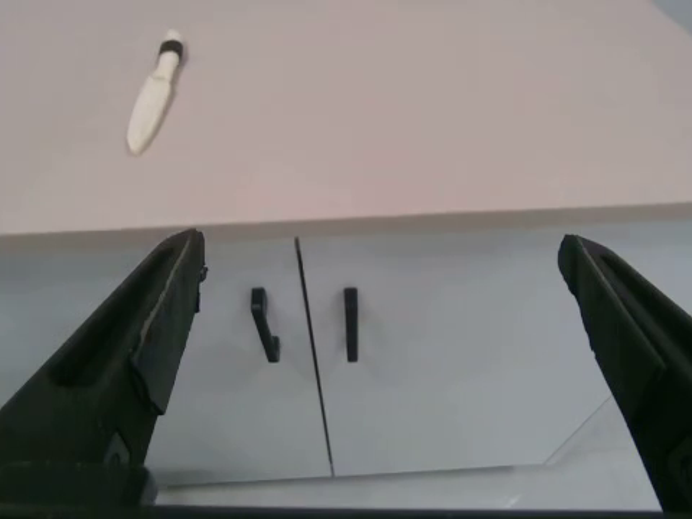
### Would point column 411, row 147 be farther from the viewpoint than point column 162, row 29?
Nope

### What's the camera depth reading for the cabinet doors @ column 467, row 359?
The camera is 529 mm from the cabinet doors @ column 467, row 359.

### What depth would a depth sensor at the camera report for point column 490, row 421?
It's roughly 671 mm from the lens.

### I need to know: is point column 173, row 296 over 200 mm from the camera?
Nope

### Point column 127, row 123 is how far from the camera?
That's 421 mm.

